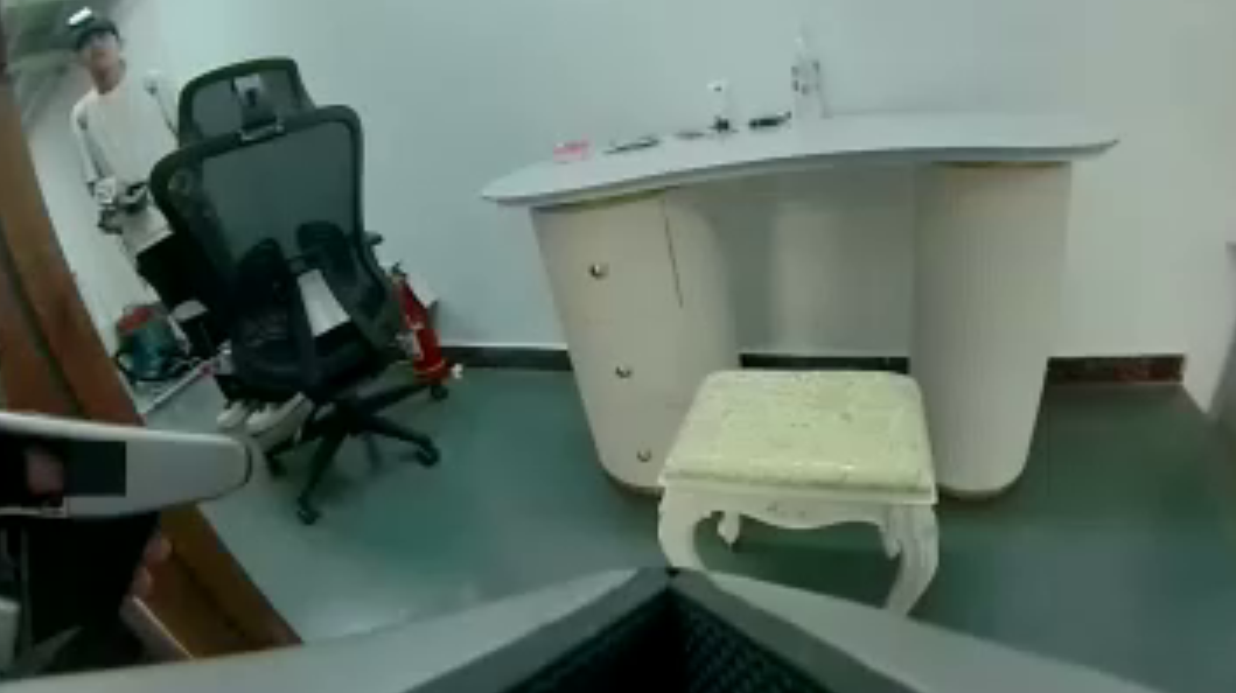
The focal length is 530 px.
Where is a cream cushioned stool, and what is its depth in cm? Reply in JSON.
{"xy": [807, 432], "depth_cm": 66.8}
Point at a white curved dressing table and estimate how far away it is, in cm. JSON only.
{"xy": [807, 152], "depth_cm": 75.6}
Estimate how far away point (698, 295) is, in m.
1.003
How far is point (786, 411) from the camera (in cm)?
71.7
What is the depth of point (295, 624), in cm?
95.1
